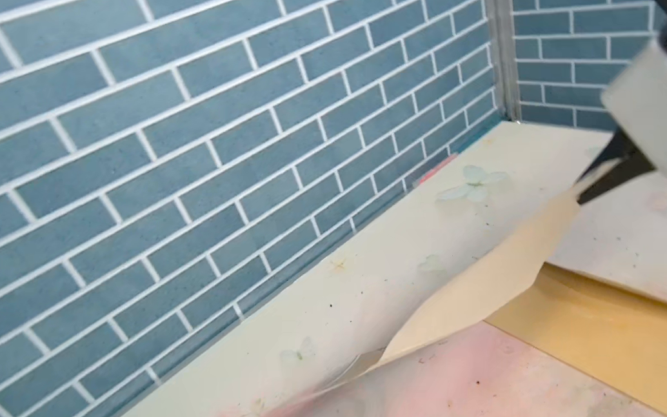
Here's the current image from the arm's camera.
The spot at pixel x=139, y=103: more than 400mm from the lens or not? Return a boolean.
True
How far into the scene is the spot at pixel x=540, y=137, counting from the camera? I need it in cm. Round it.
72cm, roughly.
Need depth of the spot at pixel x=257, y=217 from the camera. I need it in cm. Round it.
Its depth is about 62cm.
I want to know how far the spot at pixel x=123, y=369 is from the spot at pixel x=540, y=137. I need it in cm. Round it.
I get 70cm.
